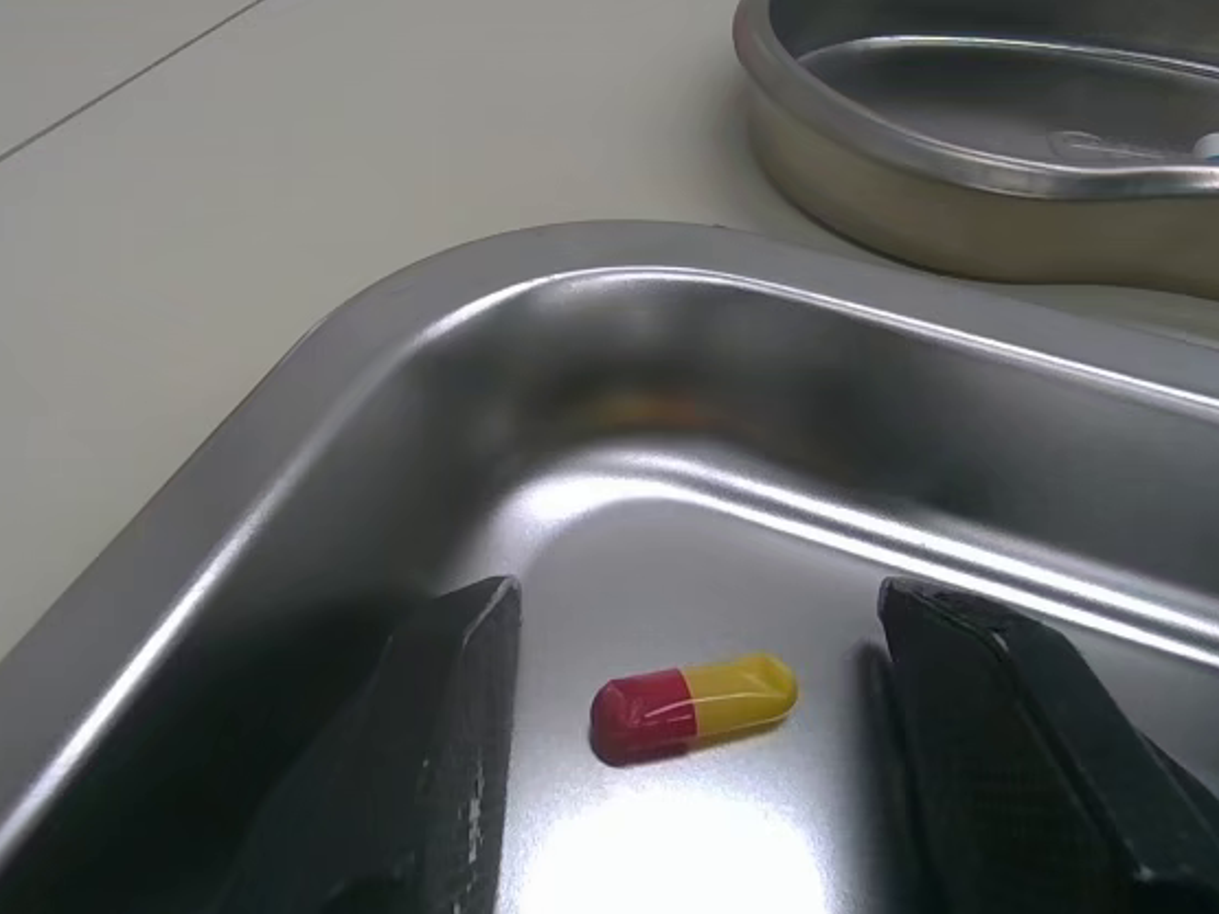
the red-yellow capsule long side (centimetres): 2.3
